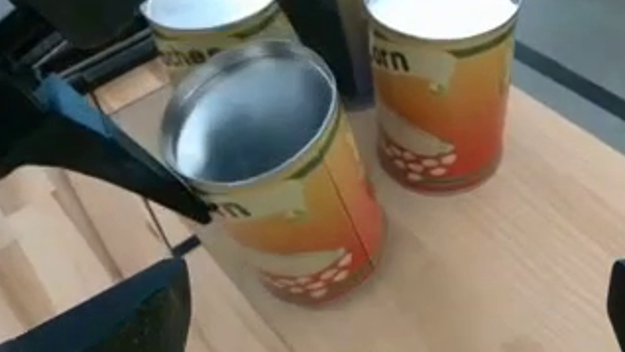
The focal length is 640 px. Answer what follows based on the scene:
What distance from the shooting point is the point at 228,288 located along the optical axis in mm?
484

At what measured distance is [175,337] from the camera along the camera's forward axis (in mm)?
98

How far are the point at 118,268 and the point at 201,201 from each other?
0.993ft

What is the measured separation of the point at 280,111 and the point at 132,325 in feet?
0.518

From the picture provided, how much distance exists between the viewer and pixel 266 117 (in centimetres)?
23.6

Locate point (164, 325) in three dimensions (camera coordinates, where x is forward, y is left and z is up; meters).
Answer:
(0.094, 0.021, -0.021)

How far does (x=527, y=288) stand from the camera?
0.283 metres

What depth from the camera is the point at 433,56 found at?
0.851 feet

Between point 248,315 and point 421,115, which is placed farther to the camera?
point 248,315

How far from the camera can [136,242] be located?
0.524 meters

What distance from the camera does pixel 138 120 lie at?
398 mm

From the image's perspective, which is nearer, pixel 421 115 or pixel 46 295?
pixel 421 115

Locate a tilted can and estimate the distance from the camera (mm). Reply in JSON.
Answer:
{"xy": [260, 189], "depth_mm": 222}

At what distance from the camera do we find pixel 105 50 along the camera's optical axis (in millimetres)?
690

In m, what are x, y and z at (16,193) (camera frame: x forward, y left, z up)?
(0.582, 0.261, -0.016)

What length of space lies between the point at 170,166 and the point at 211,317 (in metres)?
0.263

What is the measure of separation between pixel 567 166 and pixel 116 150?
22.7 centimetres

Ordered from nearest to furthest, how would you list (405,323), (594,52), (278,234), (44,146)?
(44,146) → (278,234) → (405,323) → (594,52)
